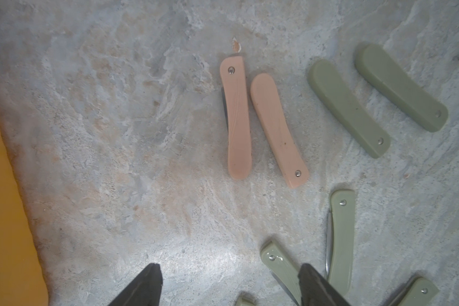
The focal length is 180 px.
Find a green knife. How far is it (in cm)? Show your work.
Position in the image: (280, 265)
Edge pixels: (276, 280), (295, 265)
Apparent size = √((295 − 276)² + (280 − 265)²) = 24 px
Real size ≈ 2.4 cm
Depth = focal length × real size / apparent size = 180 × 2.4 / 24 = 18.0 cm
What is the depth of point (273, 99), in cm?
16.0
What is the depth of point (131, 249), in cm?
17.9
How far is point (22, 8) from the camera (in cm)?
16.0
